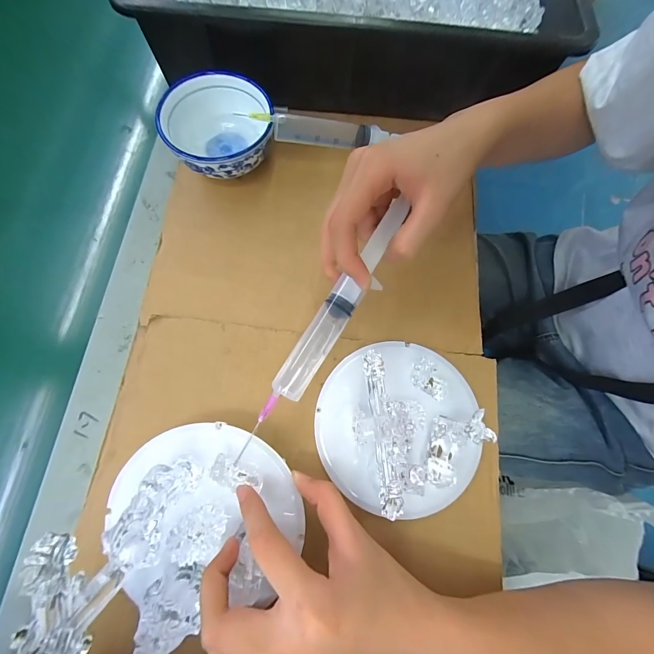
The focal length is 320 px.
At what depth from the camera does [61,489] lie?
0.25m

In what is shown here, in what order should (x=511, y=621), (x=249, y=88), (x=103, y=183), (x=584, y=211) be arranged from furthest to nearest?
(x=103, y=183)
(x=584, y=211)
(x=249, y=88)
(x=511, y=621)

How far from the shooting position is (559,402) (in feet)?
1.19

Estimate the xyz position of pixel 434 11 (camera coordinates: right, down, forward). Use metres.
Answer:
(0.124, -0.363, 0.369)

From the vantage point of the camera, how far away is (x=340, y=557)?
17.7 cm

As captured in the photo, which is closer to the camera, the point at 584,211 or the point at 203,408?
the point at 203,408

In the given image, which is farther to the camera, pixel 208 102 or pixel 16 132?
pixel 16 132

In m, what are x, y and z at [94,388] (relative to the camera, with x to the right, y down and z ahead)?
(-0.190, 0.050, 0.263)

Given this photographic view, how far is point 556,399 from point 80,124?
2.12 m

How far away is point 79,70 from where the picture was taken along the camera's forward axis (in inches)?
52.58

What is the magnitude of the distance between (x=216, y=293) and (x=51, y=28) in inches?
64.87

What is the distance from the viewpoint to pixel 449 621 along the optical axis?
0.574 ft

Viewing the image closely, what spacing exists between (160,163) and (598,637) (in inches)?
19.78

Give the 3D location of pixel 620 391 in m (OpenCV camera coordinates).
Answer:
(0.302, 0.066, 0.331)

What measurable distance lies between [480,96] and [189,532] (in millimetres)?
444

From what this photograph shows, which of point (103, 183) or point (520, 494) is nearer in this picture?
point (520, 494)

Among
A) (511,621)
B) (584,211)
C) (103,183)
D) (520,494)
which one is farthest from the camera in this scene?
(103,183)

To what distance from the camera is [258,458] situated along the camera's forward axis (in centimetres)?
21.4

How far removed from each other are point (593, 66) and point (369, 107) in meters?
0.19

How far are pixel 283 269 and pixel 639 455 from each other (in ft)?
1.40

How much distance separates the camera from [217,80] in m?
0.30

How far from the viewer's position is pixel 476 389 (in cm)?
28.1

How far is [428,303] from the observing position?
296 millimetres
